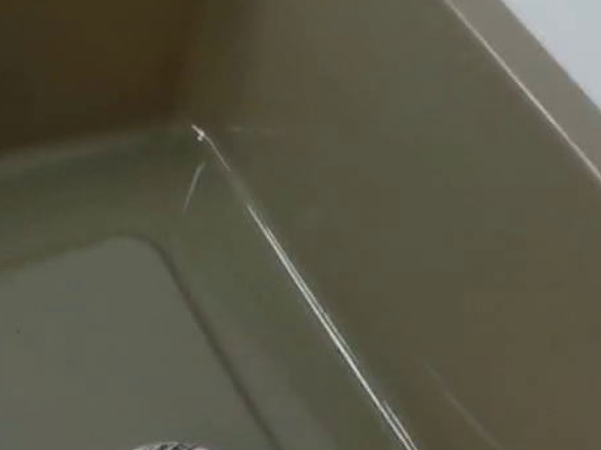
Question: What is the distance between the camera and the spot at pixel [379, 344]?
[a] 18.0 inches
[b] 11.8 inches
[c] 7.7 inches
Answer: b

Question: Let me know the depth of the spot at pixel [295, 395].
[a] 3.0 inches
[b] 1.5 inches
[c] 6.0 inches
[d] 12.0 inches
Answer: d

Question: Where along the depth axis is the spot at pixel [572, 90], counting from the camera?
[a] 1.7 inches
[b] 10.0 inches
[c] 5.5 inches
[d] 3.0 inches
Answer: b

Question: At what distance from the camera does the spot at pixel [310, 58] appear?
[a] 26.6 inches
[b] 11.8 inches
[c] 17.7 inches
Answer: b

